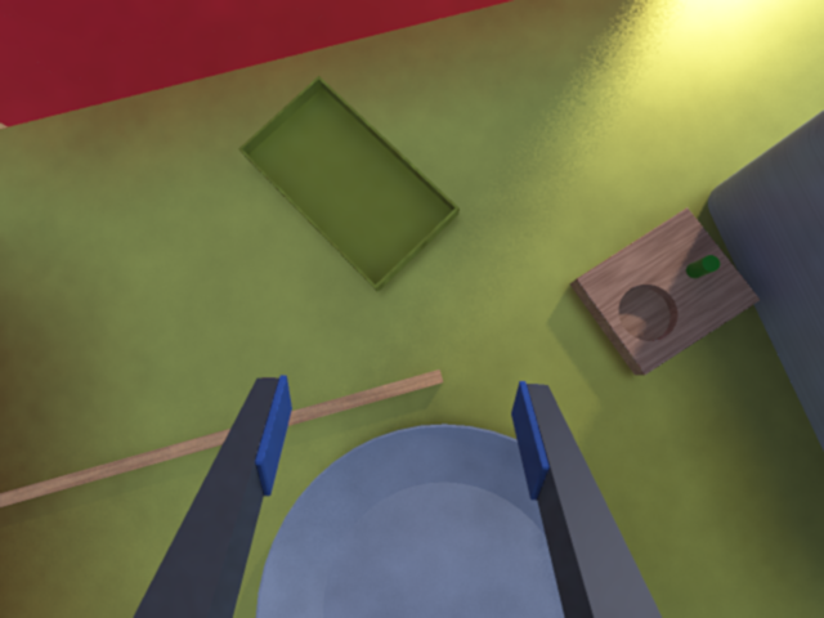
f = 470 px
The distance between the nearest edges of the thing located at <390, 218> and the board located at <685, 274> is 8.6 cm.
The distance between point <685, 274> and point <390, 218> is 18.8 cm.
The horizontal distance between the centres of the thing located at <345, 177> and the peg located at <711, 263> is 22.7 cm.
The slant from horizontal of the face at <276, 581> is 25 deg.
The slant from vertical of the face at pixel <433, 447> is 68 deg.
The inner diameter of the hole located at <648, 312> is 3.5 cm.
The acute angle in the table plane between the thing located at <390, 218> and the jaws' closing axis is 44 deg.
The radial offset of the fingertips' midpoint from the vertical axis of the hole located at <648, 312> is 14.3 cm.
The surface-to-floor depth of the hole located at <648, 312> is 1.0 cm.
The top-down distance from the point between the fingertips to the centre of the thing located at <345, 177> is 14.8 cm.
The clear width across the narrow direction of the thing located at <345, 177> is 7.2 cm.
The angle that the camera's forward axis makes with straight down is 10 deg.
